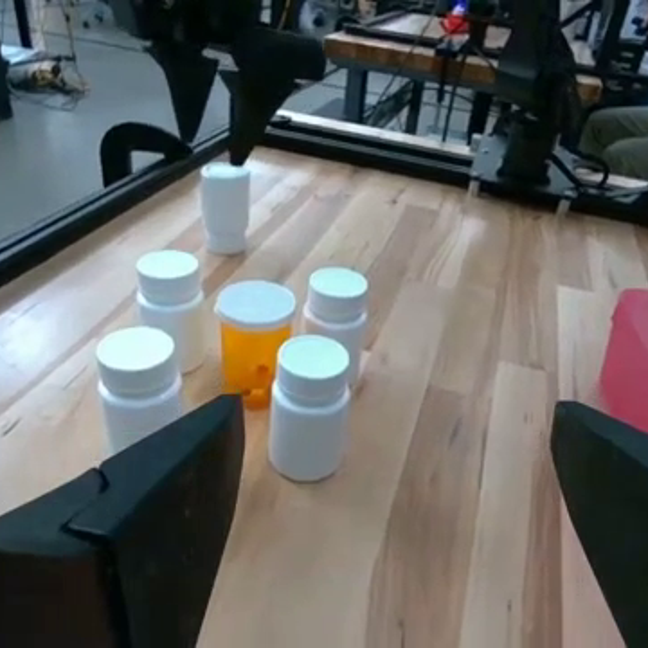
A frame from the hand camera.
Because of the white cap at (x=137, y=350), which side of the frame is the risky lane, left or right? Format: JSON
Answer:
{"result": "left"}
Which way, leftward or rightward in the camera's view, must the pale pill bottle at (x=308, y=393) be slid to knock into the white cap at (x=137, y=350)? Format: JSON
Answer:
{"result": "leftward"}
